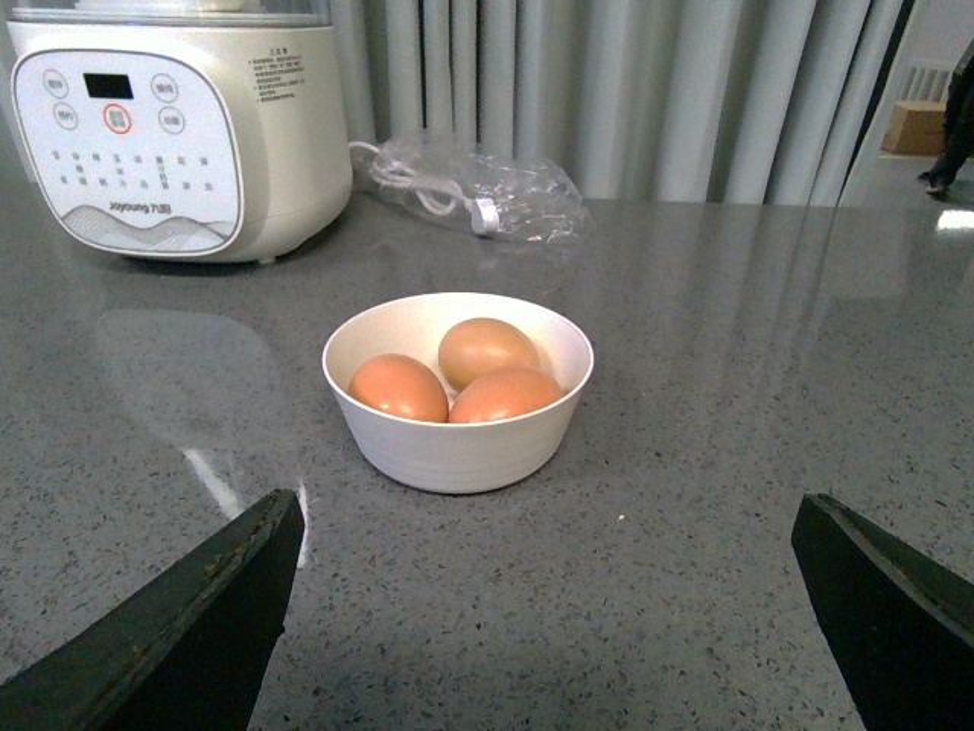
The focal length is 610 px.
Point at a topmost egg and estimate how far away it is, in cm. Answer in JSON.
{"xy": [478, 346], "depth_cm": 28.8}
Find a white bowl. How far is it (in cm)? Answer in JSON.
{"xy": [437, 457], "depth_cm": 23.2}
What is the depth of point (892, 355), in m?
0.370
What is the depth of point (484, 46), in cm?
60.5
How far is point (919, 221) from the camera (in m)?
0.616
